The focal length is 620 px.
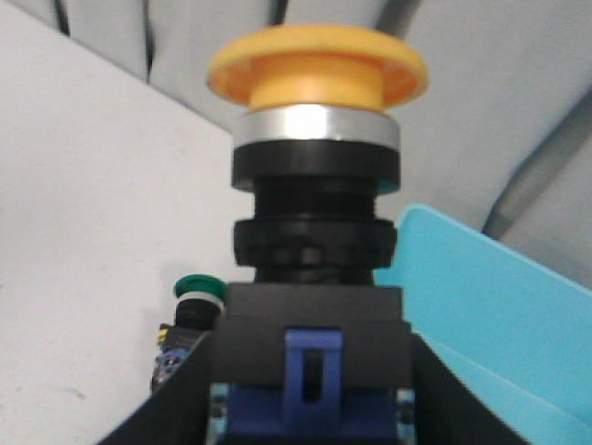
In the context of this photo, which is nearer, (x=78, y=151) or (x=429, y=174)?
(x=429, y=174)

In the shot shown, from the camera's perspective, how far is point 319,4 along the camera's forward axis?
15.32 inches

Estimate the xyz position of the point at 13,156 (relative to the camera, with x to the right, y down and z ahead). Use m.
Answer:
(-0.208, -0.049, 0.464)

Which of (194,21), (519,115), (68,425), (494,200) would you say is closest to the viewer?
(68,425)

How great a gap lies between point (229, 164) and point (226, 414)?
1.423 ft

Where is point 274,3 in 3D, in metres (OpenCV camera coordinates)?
(-0.014, -0.147, 0.419)

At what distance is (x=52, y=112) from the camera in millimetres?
504

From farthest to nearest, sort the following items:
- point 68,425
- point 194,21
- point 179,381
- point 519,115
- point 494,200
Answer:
1. point 194,21
2. point 494,200
3. point 519,115
4. point 68,425
5. point 179,381

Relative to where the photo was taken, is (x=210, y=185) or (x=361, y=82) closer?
(x=361, y=82)

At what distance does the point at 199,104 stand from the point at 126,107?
2.38 inches

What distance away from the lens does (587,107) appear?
1.229 feet

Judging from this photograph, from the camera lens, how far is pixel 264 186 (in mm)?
104

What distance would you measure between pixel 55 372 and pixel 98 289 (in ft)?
0.205

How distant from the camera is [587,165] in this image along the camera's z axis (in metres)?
0.374

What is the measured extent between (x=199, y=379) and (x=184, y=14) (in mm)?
421

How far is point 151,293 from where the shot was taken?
414mm

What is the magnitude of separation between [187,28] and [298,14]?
0.356 feet

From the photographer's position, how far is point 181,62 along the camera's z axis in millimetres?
509

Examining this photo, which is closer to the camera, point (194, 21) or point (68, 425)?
point (68, 425)

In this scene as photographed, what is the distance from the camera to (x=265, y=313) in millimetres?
92

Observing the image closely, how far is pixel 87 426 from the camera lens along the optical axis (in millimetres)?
346

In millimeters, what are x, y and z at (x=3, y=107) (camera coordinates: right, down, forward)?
(-229, -90, 495)
